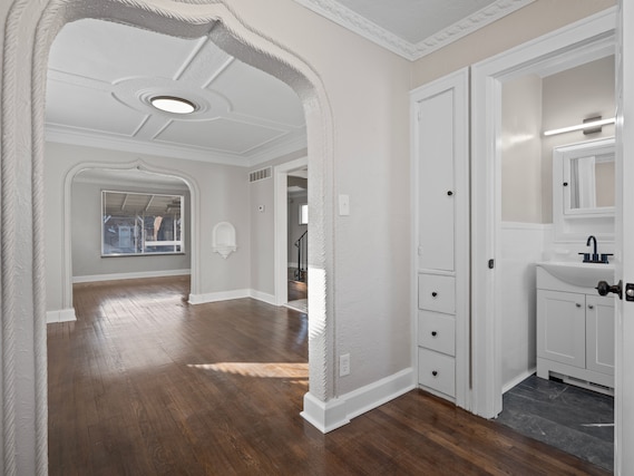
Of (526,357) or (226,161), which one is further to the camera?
(226,161)

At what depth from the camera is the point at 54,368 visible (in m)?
2.92

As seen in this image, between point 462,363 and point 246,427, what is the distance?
4.64ft

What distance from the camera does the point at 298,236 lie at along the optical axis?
11.0 metres

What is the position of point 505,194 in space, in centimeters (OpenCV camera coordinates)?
(144, -33, 250)

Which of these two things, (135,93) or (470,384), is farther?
(135,93)

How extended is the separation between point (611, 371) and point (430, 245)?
5.06 ft

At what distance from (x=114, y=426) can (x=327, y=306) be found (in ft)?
4.82

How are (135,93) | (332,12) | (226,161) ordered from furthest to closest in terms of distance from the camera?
(226,161) > (135,93) > (332,12)

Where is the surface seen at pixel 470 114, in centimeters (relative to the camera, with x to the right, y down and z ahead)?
(99, -79, 210)

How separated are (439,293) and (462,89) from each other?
53.7 inches

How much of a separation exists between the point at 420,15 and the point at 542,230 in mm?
2095

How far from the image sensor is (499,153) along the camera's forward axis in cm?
206

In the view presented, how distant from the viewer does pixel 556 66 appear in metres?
2.07

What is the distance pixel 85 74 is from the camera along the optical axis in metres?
2.91

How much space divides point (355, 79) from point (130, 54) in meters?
1.79

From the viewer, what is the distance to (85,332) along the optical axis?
13.1 ft

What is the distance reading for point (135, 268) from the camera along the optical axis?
874cm

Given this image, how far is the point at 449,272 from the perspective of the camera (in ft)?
7.29

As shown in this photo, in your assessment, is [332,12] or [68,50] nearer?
[332,12]

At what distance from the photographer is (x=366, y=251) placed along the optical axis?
7.15 feet

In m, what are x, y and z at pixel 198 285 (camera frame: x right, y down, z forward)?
(-1.98, 0.81, 5.64)

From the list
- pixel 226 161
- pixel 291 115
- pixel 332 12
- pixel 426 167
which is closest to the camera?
pixel 332 12
